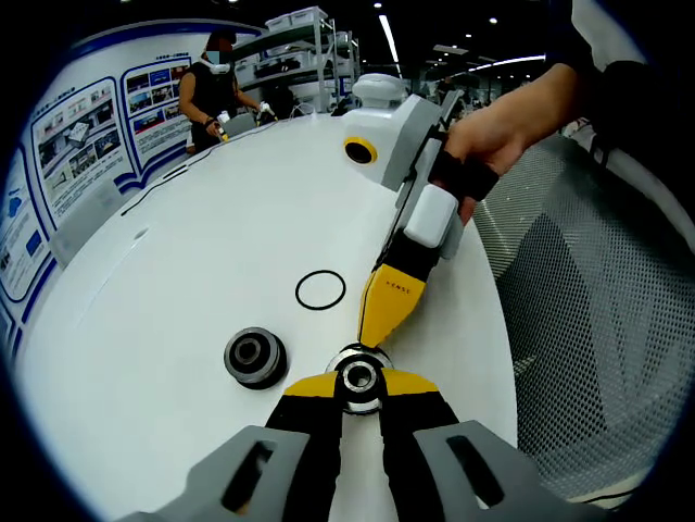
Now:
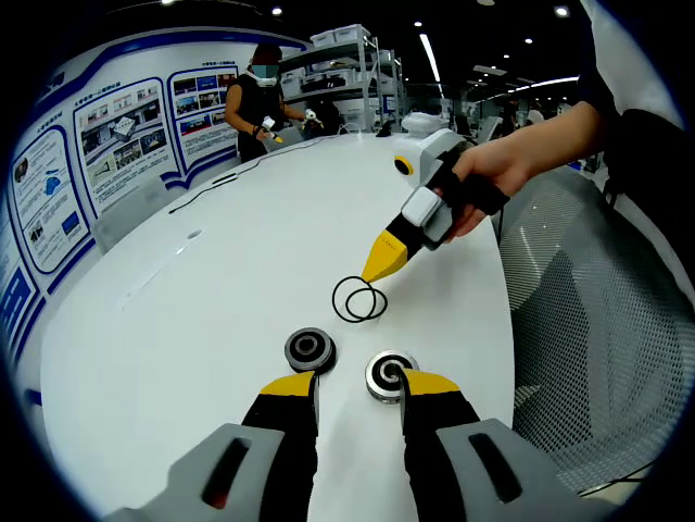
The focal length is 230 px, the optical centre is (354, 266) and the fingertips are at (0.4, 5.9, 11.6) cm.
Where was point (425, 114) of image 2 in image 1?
[387, 76]
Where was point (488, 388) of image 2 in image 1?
[480, 388]
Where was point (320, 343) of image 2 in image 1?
[264, 347]
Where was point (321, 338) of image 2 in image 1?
[266, 341]
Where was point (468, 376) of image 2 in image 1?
[453, 375]
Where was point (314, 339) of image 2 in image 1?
[256, 343]
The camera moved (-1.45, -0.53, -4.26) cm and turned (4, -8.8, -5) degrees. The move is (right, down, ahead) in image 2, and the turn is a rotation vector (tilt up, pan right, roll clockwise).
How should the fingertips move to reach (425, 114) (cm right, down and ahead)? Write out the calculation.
Match in image 1: (387, 76)
Lens distortion: too large to triangulate
Depth by eye: about 20.2 cm
Right of the camera: about 7.7 cm
Down from the camera: about -16.5 cm
From the fingertips = (right, down, depth) - fingertips = (7.7, -16.5, 20.2) - (0.4, 5.9, 11.6) = (7.3, -22.4, 8.6) cm
Would closing now pinch that exact spot? no
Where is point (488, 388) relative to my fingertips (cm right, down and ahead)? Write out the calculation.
Match in image 1: (480, 388)
Lens distortion: too large to triangulate
Depth by eye: about 14.8 cm
Right of the camera: about 11.2 cm
Down from the camera: about 10.2 cm
From the fingertips = (right, down, depth) - fingertips = (11.2, 10.2, 14.8) - (0.4, 5.9, 11.6) = (10.8, 4.3, 3.2) cm
Would closing now pinch that exact spot? no
